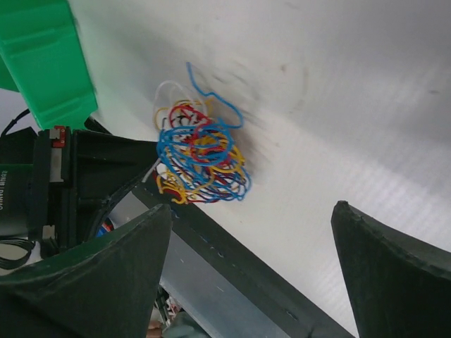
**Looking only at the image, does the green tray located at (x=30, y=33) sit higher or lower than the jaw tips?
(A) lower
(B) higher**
B

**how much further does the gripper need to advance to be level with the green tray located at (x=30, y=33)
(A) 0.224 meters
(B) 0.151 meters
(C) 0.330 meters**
A

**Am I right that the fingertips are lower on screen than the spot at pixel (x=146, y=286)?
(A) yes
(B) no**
B

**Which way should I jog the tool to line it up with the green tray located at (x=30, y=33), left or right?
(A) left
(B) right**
A

